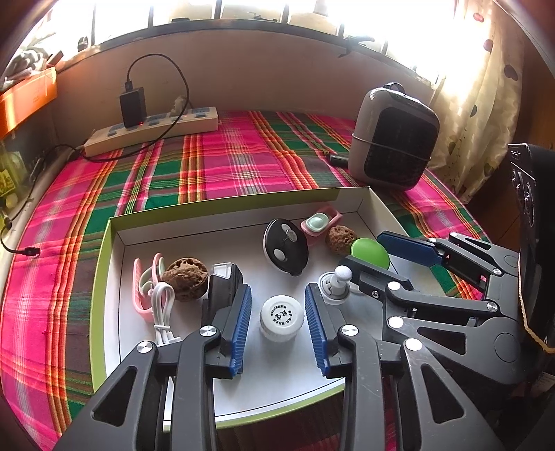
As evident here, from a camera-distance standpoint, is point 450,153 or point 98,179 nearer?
point 98,179

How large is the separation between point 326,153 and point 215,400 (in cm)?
33.4

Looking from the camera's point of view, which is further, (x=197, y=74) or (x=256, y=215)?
(x=197, y=74)

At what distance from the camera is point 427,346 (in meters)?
0.06

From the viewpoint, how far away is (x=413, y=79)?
1.387 feet

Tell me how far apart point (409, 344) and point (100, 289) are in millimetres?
172

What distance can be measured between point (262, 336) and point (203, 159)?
0.23 meters

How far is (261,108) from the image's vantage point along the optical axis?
0.43 metres

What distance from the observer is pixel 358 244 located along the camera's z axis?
6.05 inches

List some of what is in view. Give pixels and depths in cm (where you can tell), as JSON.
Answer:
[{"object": "black block", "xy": [224, 281], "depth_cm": 12.4}, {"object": "small white capped jar", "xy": [282, 317], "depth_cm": 12.2}, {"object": "white joystick knob", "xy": [336, 286], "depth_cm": 14.1}, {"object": "black charger", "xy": [133, 107], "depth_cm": 25.2}, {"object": "white cable", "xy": [163, 312]}, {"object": "black oval disc", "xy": [285, 247], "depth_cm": 15.7}]

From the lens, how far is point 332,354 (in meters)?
0.07

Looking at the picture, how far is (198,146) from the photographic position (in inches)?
10.96

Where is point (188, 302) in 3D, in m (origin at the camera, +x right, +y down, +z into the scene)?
(-0.063, 0.047, 0.137)

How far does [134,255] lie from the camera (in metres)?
0.15

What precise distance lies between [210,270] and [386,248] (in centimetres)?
14.5

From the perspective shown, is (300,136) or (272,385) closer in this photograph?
(272,385)

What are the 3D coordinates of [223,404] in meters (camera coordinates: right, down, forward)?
(-0.033, 0.102, 0.097)

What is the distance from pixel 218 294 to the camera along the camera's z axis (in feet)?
0.40
